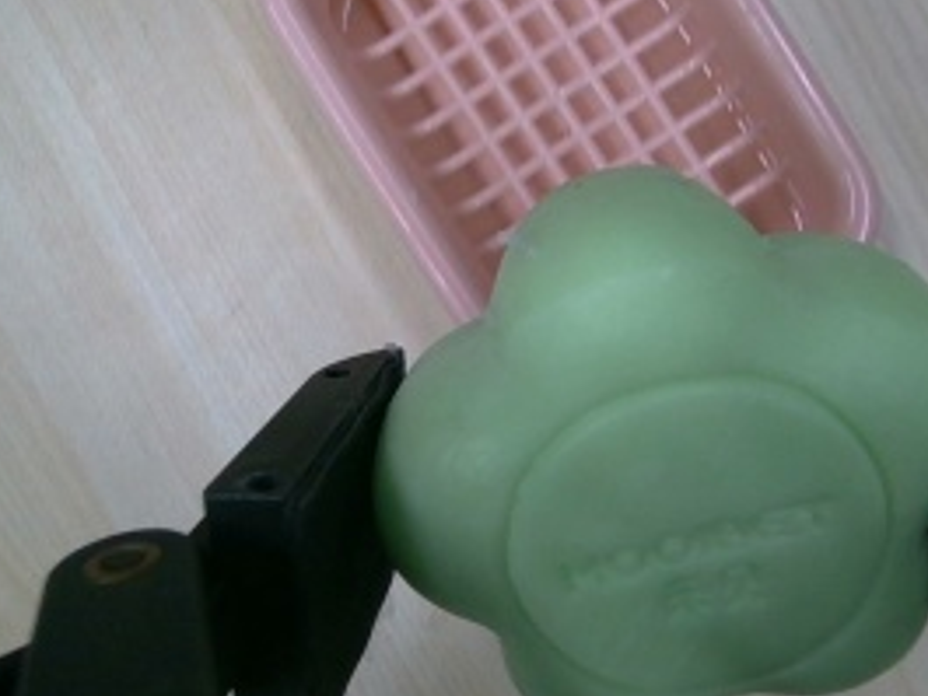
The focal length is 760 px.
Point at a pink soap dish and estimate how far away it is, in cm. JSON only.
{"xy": [527, 54], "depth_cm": 16.5}
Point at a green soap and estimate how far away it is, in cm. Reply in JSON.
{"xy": [684, 438], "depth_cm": 6.7}
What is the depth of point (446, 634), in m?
0.18
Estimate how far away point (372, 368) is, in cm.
8.9
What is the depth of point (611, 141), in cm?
16.7
